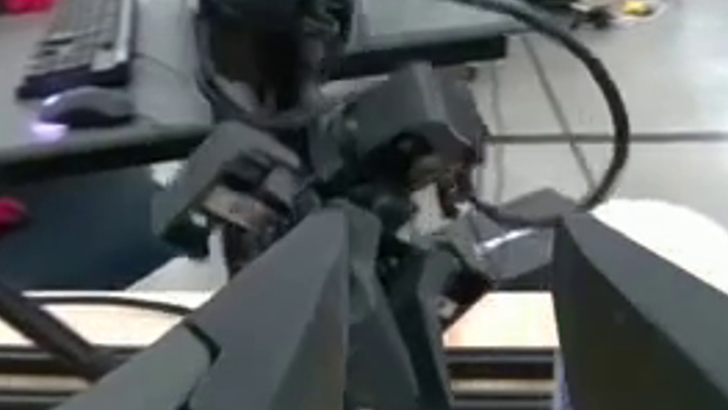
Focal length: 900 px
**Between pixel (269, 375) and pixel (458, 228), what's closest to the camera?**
pixel (269, 375)

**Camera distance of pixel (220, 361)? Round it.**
3 inches

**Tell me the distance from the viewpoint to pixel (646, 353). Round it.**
3 inches

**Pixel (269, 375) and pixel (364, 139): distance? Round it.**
14 inches

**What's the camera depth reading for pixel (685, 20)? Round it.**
167 inches

